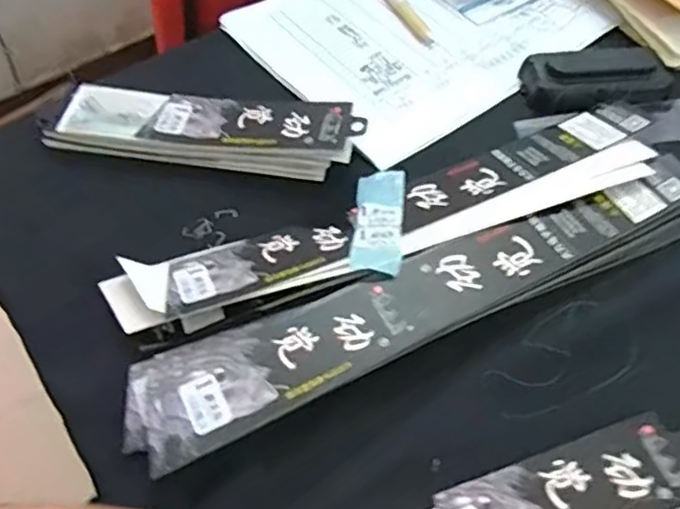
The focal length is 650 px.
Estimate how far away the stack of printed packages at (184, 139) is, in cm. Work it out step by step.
Opposite edges: (43, 120), (353, 143)
Actual span ≈ 21.7 cm
Span in the image = √((353 − 43)² + (143 − 120)²) = 311 px
Distance from the camera = focal length × actual span ÷ span in the image = 650 × 21.7 ÷ 311 = 45.4 cm
